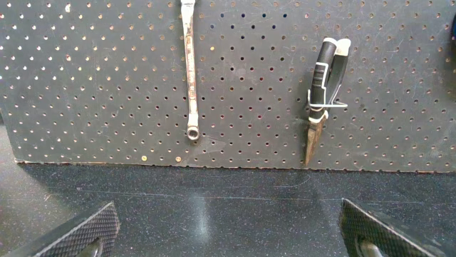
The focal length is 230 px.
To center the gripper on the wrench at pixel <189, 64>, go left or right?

Left

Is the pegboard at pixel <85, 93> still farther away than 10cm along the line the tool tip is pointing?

Yes

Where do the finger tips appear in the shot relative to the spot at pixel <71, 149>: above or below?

Below

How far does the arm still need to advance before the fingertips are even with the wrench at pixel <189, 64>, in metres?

About 0.231m

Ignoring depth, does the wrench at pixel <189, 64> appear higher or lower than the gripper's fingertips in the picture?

Higher

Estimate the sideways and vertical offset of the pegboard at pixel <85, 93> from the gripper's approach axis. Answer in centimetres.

Left: 21.1cm; down: 2.6cm

